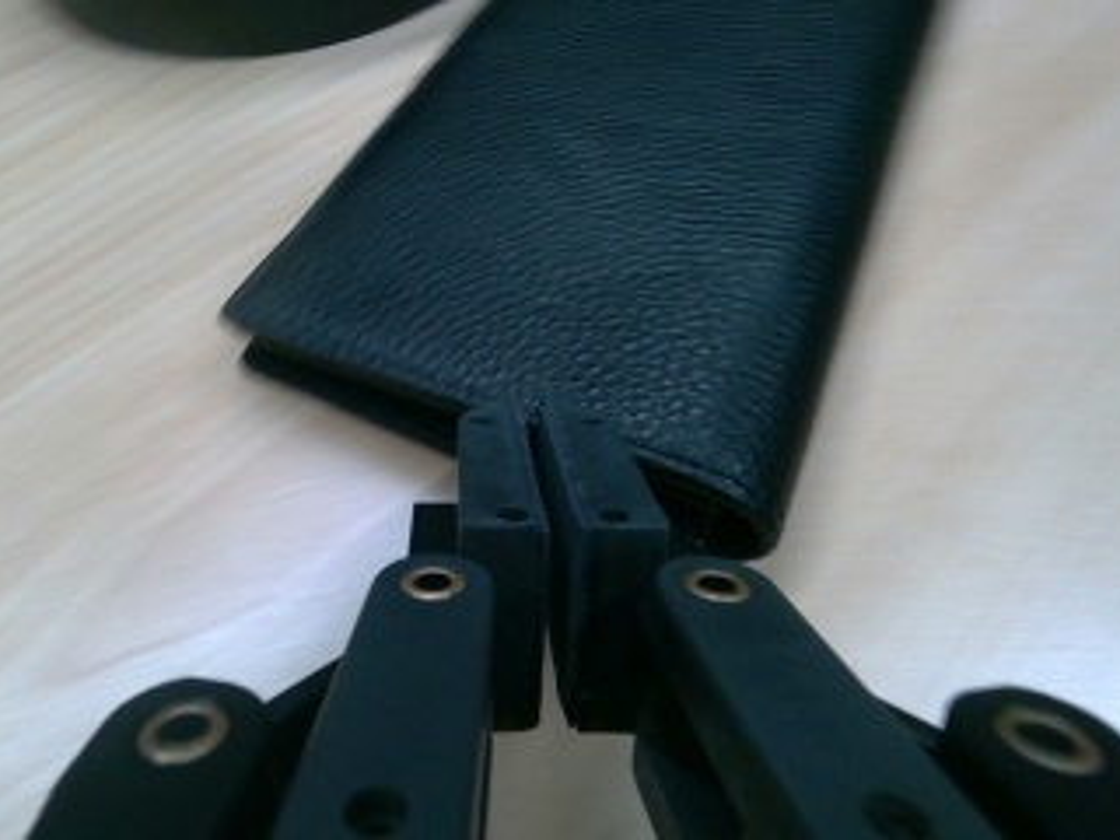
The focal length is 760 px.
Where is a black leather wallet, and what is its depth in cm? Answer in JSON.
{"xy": [575, 243], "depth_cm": 12.3}
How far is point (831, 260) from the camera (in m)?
0.130
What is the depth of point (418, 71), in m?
0.188
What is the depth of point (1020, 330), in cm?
13.4
